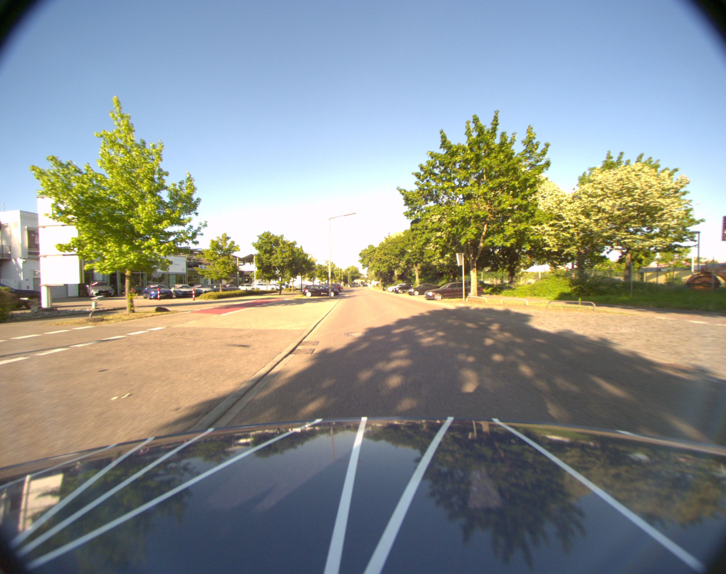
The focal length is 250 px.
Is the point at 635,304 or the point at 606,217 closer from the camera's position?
the point at 635,304

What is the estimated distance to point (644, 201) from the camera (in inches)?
630

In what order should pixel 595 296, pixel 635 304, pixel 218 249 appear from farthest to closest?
pixel 218 249
pixel 595 296
pixel 635 304

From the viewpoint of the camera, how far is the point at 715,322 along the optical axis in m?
8.40

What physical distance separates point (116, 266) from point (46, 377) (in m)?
7.92

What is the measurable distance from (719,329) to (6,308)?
23894 mm

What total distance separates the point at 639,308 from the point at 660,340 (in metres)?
7.06

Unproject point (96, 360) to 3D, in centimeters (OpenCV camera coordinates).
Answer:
(-576, 150, 548)

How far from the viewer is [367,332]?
870 cm

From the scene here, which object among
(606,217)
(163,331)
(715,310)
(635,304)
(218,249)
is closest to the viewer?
(163,331)

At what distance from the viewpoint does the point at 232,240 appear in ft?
90.5

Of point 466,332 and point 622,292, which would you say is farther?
point 622,292

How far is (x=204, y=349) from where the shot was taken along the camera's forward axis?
21.0 ft

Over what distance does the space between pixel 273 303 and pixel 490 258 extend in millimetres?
23445

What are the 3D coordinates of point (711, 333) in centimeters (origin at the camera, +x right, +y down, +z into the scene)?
(970, 122, 714)

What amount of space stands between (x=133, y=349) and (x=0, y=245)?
38557 mm

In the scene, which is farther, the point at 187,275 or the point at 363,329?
the point at 187,275

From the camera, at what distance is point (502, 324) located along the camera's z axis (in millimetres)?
10410

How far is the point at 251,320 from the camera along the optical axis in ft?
37.6

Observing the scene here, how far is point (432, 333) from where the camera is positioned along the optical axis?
27.4 feet

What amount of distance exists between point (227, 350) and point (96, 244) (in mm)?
10043

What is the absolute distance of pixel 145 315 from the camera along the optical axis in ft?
38.4

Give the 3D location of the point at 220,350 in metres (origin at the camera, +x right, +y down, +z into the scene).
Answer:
(-3.59, 1.52, 6.36)
